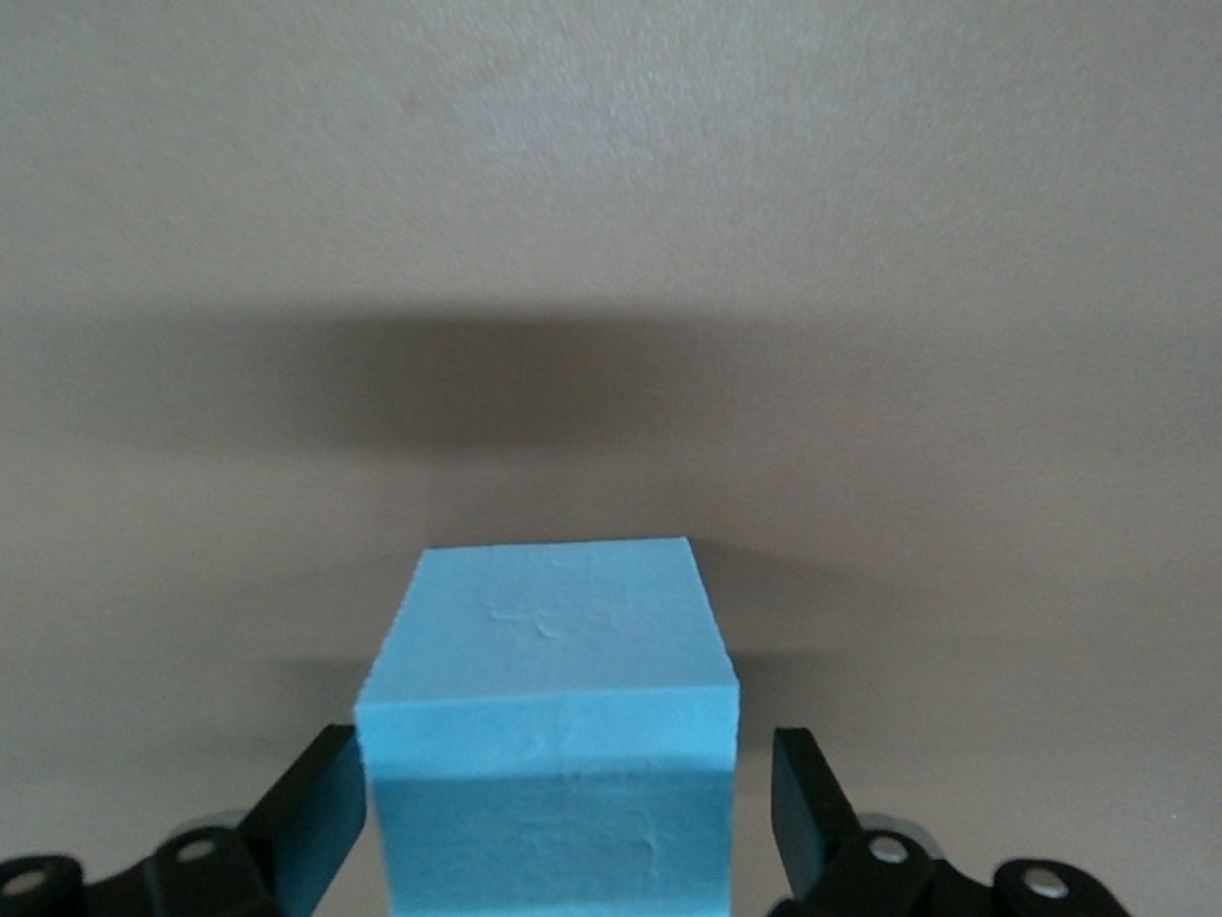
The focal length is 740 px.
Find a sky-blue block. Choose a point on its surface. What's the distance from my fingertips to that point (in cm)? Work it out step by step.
Where the fingertips would meet: pixel (570, 746), depth ≈ 16.4 cm
Sky-blue block: pixel (548, 702), depth ≈ 11.5 cm
Forward = object depth − fingertip depth = 11.5 − 16.4 = -4.9 cm
Right of the fingertips ≈ 0.0 cm
Down from the fingertips ≈ -2.6 cm
Straight-line distance = √(forward² + right² + down²) = √((-4.9)² + 0.0² + (-2.6)²) = 5.5 cm
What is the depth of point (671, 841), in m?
0.123
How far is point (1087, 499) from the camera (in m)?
0.173
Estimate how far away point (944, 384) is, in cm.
16.1
